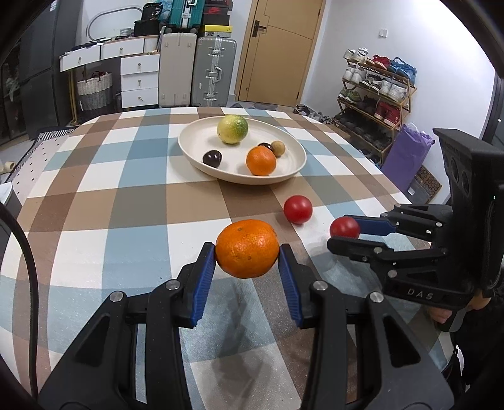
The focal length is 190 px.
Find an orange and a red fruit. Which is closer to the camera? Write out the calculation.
Orange: at (247, 248), depth ≈ 10.8 cm
Red fruit: at (298, 208), depth ≈ 19.7 cm
Comparison: 10.8 < 19.7
Closer to the camera: orange
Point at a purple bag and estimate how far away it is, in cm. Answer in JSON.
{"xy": [403, 153], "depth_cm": 103.0}
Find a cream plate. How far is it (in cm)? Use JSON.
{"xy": [198, 138], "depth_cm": 30.5}
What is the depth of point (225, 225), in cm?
19.5
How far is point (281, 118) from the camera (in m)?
0.493
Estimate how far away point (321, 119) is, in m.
1.869
